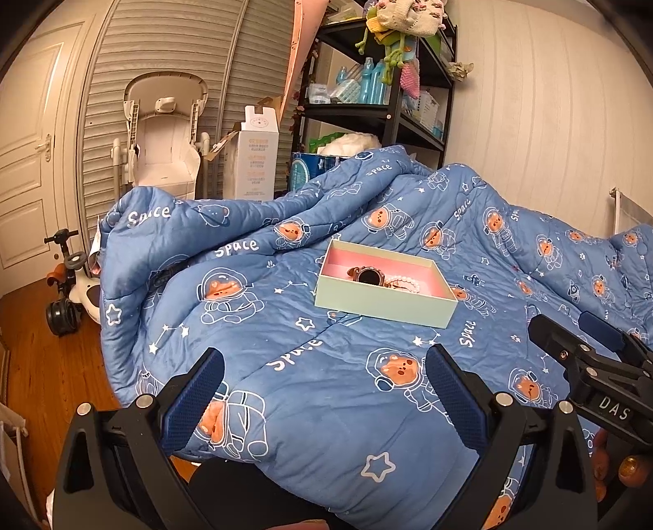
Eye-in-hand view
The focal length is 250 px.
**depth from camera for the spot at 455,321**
35.5 cm

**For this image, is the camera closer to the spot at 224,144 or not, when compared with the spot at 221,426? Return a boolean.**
false

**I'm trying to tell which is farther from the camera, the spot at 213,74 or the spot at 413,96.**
the spot at 213,74

